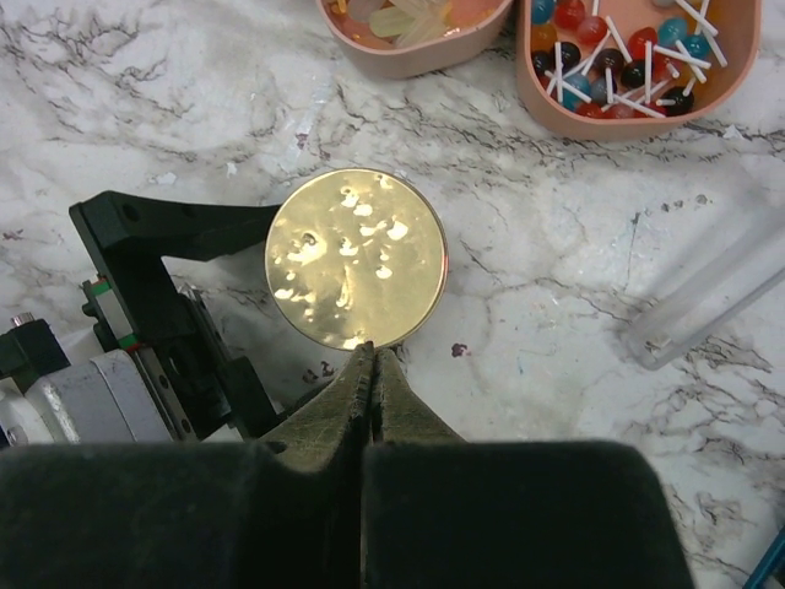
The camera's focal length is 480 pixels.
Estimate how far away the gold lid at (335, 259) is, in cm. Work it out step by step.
Actual span ≈ 8.3 cm
Edge pixels: (264, 259), (448, 259)
Span in the image = 448 − 264 = 184 px
Depth = focal length × actual span / span in the image = 480 × 8.3 / 184 = 21.7 cm
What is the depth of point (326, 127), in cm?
27.9
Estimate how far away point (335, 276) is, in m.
0.215
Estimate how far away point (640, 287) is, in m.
0.267
